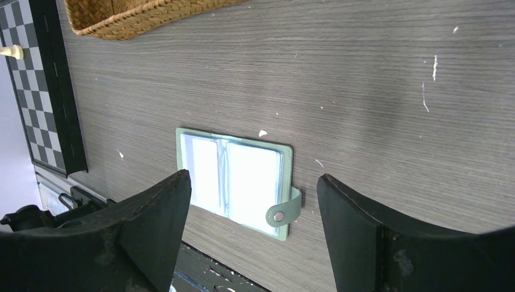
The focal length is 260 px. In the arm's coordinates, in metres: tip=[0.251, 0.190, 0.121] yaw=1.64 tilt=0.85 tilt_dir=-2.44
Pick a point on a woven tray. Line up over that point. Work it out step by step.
Woven tray: at (110, 19)
Where the gripper would land: (323, 142)
Error right in the picture ~ -0.208 m
Error up in the picture ~ 0.116 m
Picture right, in the arm's axes = (cos(yaw), sin(yaw)) = (cos(1.64), sin(1.64)) = (-0.069, 0.998)
Picture up, in the arm's axes = (-sin(yaw), cos(yaw)) = (-0.998, -0.069)
Move = error right * picture right + error up * picture up = -0.208 * (-0.069, 0.998) + 0.116 * (-0.998, -0.069) = (-0.101, -0.216) m
Target = tip + move = (0.251, 0.190) + (-0.101, -0.216) = (0.150, -0.026) m
Distance to move = sqrt((-0.101)**2 + (-0.216)**2) = 0.238 m
Lined up before the move (within 0.02 m)? 0.238 >= 0.02, so no
